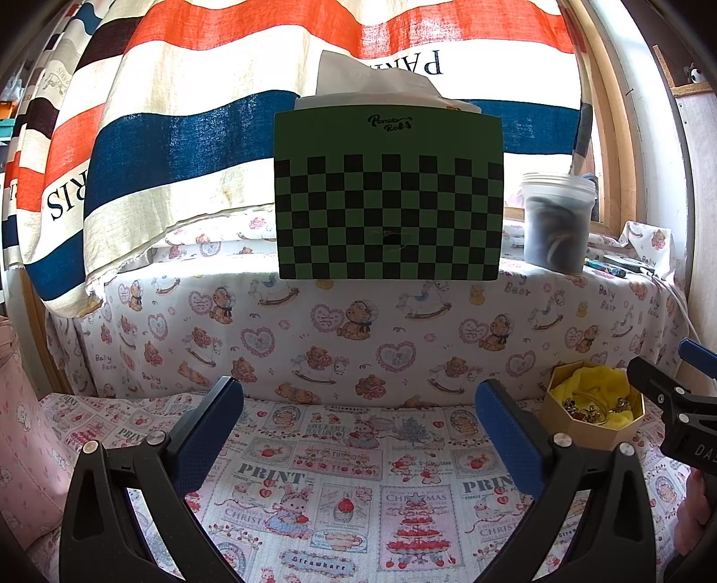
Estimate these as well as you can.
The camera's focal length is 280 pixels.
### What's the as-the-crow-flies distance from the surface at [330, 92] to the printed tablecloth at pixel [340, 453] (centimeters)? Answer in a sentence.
The vector from the surface at [330, 92] to the printed tablecloth at pixel [340, 453] has a length of 31.5 cm.

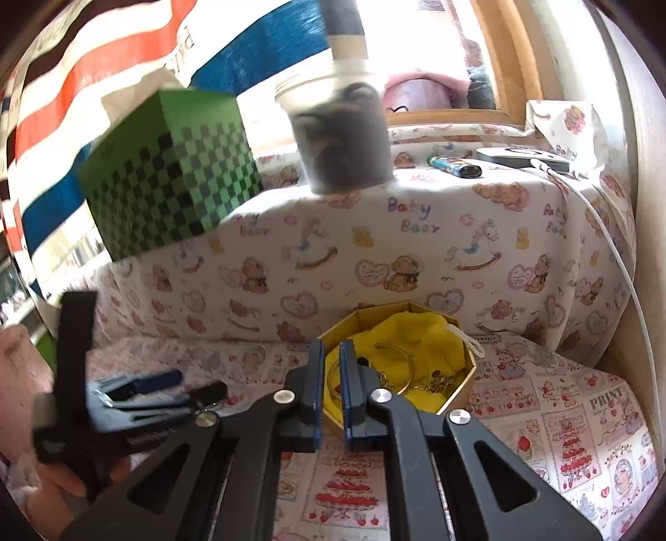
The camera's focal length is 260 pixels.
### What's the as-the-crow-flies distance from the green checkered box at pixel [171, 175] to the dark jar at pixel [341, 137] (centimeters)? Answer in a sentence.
The vector from the green checkered box at pixel [171, 175] to the dark jar at pixel [341, 137] has a length of 13.5 cm.

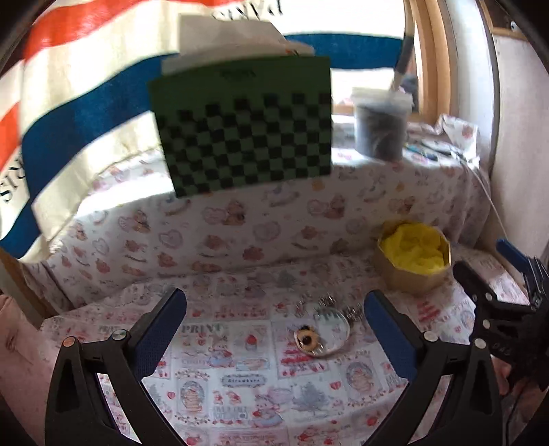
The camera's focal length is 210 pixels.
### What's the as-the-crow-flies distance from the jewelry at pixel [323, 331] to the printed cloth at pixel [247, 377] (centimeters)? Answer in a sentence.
The vector from the jewelry at pixel [323, 331] to the printed cloth at pixel [247, 377] has a length of 9.9 cm.

